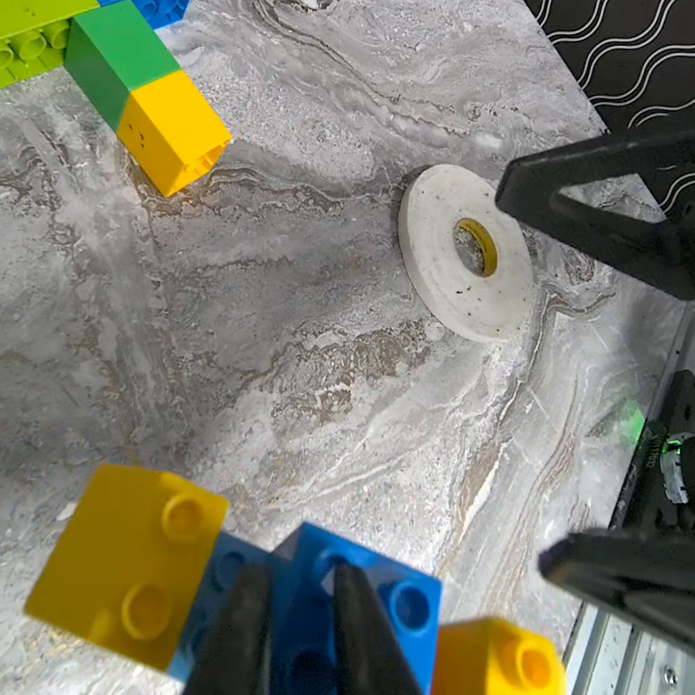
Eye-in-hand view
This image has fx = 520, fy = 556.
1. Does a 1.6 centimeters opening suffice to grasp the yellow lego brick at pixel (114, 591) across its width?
no
